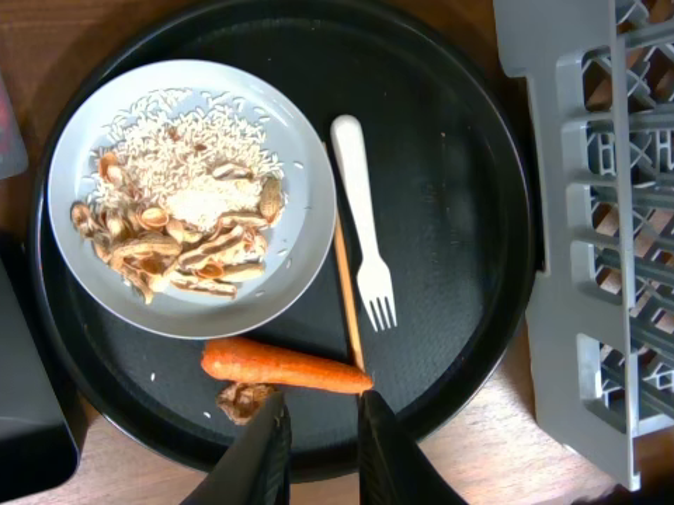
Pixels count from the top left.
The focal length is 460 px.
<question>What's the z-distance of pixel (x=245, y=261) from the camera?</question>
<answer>Estimated at 32.9 centimeters.</answer>
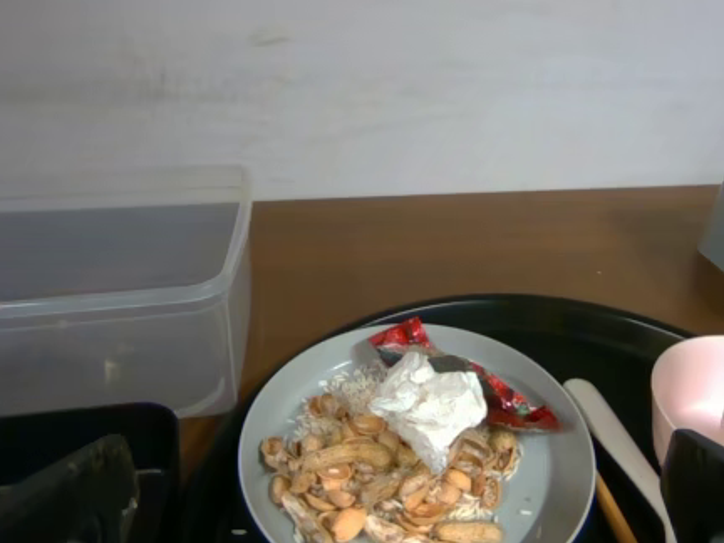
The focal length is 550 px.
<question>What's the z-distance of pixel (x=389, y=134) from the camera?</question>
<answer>Estimated at 58.8 centimeters.</answer>
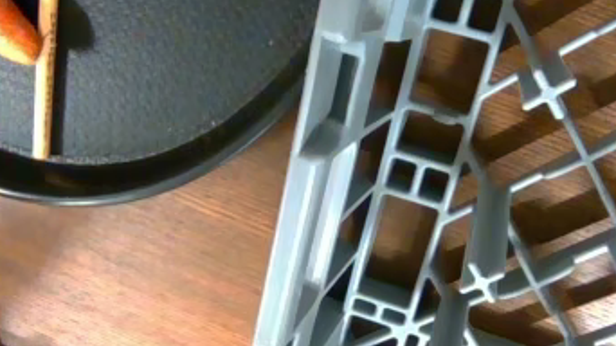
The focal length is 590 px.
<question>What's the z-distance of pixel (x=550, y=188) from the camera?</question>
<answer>Estimated at 23.1 centimeters.</answer>
